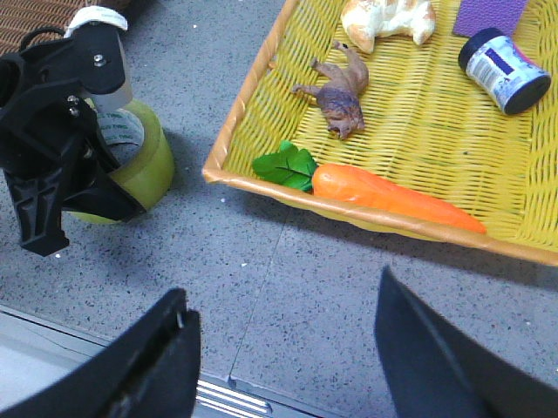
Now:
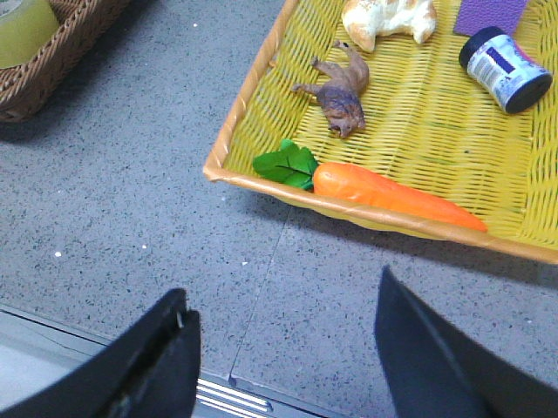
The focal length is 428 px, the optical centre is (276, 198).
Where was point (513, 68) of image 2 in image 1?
[512, 69]
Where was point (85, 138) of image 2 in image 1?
hidden
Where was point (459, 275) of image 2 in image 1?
[457, 277]
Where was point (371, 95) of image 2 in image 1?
[371, 96]
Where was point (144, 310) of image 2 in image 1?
[143, 311]
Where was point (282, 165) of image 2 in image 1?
[281, 167]
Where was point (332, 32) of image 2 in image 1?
[332, 33]
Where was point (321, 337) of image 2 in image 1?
[320, 338]
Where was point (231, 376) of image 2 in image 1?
[230, 377]
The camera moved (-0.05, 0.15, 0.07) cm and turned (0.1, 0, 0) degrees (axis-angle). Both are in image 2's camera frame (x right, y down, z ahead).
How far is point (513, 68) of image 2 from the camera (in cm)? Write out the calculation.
Match in image 1: (512, 69)
Lens distortion: small
Corrected for the turn = (512, 69) rotated by (-0.1, 0, 0) degrees = (512, 70)
Disparity in y = 70 - 68 = 2 px, too small to triangulate
Depth by eye ≈ 39.0 cm
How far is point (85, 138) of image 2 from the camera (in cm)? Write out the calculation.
Match in image 1: hidden, so can't triangulate
Depth by eye ≈ 43.6 cm
